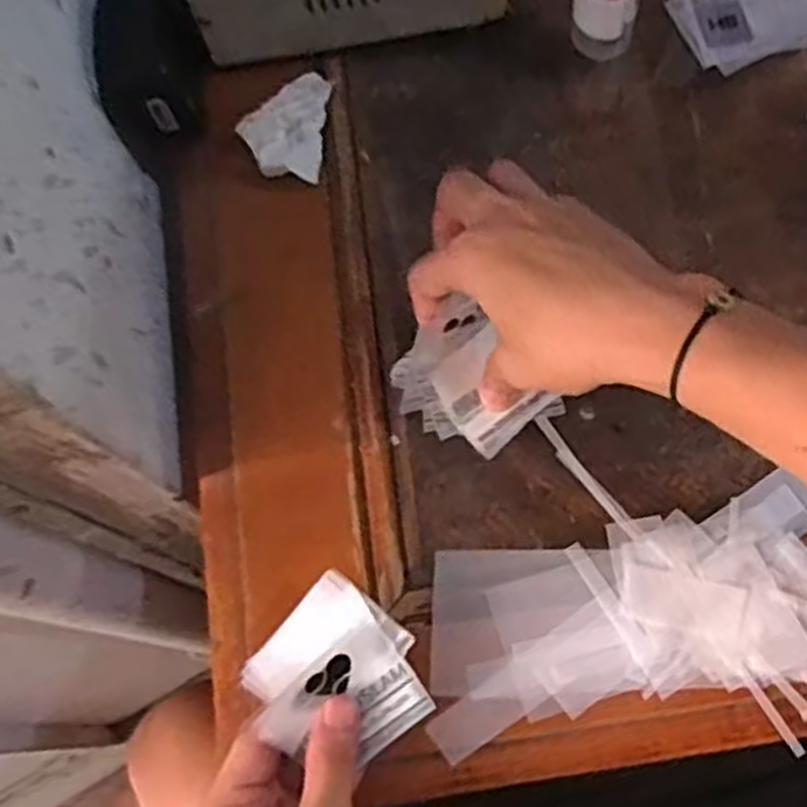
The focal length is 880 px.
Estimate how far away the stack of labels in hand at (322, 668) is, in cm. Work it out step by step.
Opposite edges: (395, 620), (279, 752)
Physical size ≈ 8.0 cm
Size in the image = √((395 - 279)² + (752 - 620)²) = 176 px
Distance = focal length · physical size / size in the image = 880 · 8.0 / 176 = 40.0 cm
